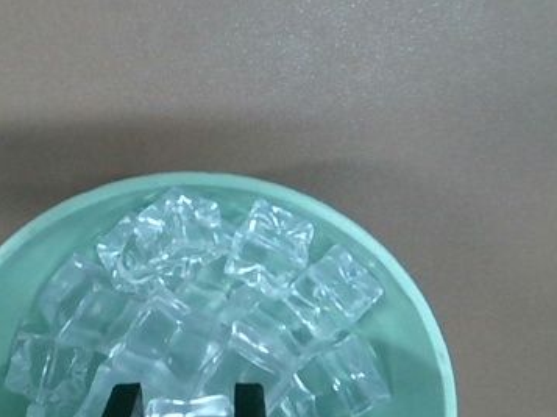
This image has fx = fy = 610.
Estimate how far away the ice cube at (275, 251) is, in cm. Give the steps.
Physical span ≈ 2.2 cm
Edge pixels: (236, 232), (304, 266)
Apparent span = √((304 - 236)² + (266 - 232)²) = 76 px
Depth = focal length · physical span / apparent span = 610 · 2.2 / 76 = 17.7 cm
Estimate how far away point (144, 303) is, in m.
0.17
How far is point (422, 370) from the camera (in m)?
0.16
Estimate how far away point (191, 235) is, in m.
0.17
